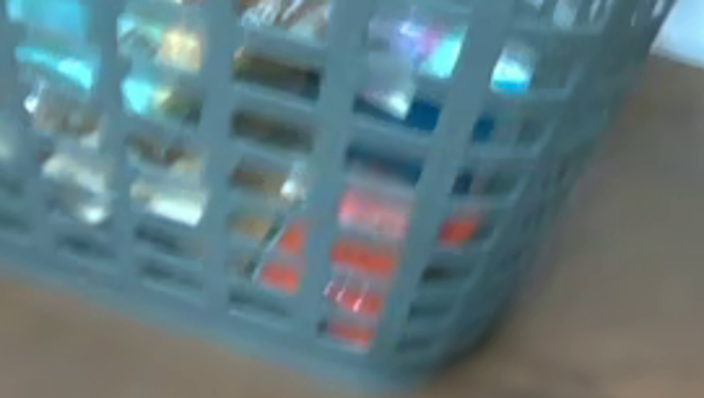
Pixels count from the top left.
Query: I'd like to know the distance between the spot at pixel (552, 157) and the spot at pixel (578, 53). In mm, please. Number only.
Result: 42
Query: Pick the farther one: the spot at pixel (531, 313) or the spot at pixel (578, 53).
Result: spot at pixel (531, 313)
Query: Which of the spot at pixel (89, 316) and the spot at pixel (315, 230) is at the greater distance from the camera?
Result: spot at pixel (89, 316)
